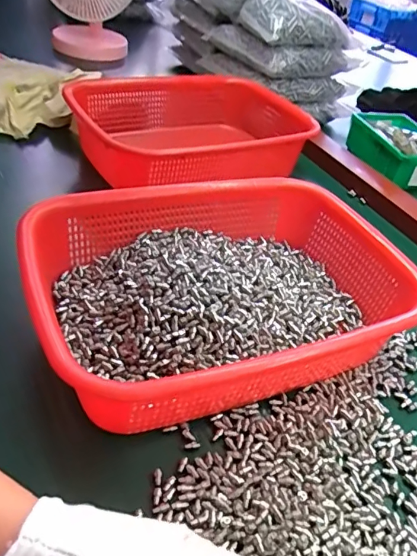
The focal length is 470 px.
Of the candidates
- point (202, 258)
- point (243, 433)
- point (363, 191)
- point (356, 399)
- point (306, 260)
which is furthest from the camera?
point (363, 191)

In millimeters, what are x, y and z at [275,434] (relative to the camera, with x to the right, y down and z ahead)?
(46, 106, 321)

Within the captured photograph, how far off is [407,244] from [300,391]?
280 mm

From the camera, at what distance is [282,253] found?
0.47 m

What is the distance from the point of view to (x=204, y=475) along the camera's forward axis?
0.29 m

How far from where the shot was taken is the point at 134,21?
3.918ft

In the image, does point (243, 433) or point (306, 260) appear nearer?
point (243, 433)

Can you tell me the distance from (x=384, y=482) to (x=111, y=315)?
0.22 m

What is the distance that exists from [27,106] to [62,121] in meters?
0.06

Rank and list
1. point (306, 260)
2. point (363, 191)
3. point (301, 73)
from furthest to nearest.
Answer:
point (301, 73) → point (363, 191) → point (306, 260)

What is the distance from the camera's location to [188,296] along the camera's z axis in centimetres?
35.2

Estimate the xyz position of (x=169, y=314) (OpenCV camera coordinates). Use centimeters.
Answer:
(-2.9, 2.6, 34.5)

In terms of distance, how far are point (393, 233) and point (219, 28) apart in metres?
0.46

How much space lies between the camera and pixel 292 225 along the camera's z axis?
1.577 ft

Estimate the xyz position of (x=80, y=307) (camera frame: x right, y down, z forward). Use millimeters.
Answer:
(-100, 23, 373)

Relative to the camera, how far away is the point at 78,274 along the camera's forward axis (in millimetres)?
404

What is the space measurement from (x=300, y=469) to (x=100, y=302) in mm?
188

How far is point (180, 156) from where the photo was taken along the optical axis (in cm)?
48.5

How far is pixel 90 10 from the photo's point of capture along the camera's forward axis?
0.95 meters

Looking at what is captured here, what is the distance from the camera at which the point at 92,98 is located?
600mm

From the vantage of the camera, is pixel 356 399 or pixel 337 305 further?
pixel 337 305

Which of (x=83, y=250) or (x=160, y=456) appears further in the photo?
(x=83, y=250)

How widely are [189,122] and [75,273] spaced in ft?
1.27
